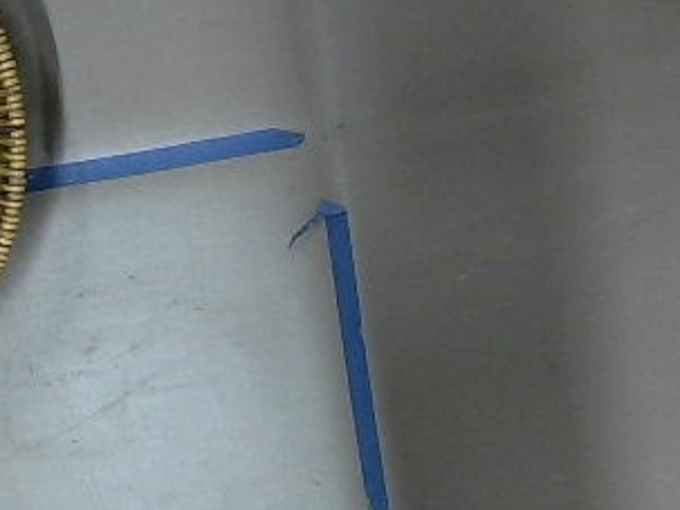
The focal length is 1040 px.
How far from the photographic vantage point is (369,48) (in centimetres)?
45.3

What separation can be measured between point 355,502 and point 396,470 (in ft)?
0.079

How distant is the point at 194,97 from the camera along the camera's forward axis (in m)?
0.451

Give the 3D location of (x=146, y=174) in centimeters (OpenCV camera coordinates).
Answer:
(-8.5, -3.6, 45.5)

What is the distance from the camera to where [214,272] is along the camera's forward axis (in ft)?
1.516

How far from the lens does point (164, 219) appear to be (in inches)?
18.02

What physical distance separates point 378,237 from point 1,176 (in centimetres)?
16.5

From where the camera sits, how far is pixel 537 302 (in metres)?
0.472

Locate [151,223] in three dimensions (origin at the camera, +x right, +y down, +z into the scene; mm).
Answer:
(-84, -14, 458)

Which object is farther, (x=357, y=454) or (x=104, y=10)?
(x=357, y=454)

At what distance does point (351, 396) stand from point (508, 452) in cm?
7.6

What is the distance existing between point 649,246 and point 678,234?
1.3cm

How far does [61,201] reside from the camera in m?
0.454

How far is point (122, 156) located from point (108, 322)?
7.5 centimetres

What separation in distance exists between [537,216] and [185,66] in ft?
0.547

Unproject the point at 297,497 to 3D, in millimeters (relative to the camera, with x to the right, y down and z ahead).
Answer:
(-20, 113, 478)

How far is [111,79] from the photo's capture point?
0.448 meters

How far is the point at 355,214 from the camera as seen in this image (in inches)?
18.19

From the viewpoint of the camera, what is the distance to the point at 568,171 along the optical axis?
465mm
